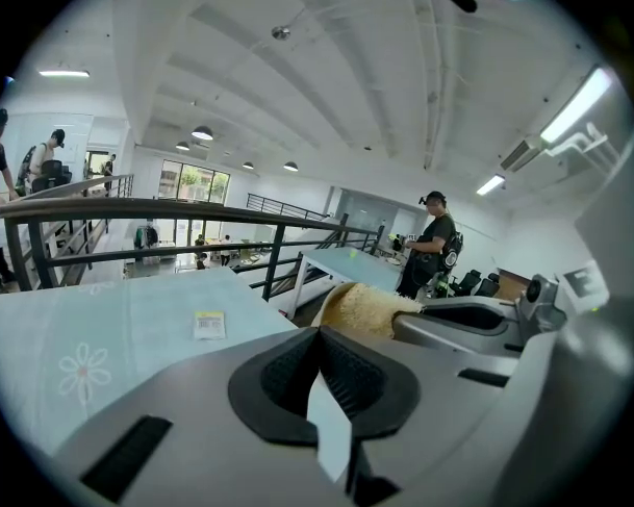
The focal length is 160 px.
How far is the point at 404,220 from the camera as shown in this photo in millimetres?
4730

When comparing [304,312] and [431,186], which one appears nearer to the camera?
[304,312]

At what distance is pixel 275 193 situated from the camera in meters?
6.34

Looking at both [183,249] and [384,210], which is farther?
[384,210]

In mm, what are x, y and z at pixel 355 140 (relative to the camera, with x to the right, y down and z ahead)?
(1191, -3509, 4153)

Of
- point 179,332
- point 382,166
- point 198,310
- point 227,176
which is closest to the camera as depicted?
point 179,332

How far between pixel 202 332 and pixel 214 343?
0.05 metres

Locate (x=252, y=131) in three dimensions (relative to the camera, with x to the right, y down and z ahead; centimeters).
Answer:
(-216.2, -409.0, 425.4)

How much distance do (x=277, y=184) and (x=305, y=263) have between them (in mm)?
5984

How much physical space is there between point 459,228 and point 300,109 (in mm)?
5455

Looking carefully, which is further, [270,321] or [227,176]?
[227,176]

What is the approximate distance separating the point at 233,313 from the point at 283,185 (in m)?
6.52

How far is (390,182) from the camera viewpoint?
4346 mm

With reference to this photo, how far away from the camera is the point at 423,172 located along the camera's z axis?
3.85 m

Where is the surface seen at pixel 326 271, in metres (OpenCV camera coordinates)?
(0.072, 0.136, 1.194)

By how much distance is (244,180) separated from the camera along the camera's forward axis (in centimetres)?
645.4

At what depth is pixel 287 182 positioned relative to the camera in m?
6.03

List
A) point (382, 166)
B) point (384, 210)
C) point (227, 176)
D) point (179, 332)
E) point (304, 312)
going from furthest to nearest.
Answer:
1. point (227, 176)
2. point (384, 210)
3. point (382, 166)
4. point (304, 312)
5. point (179, 332)

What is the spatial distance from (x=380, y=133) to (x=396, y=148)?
0.95m

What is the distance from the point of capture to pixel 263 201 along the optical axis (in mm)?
6510

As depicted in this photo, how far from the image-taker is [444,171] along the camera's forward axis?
3546mm

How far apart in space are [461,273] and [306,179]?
19.757ft

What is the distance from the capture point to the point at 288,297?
5.160 ft
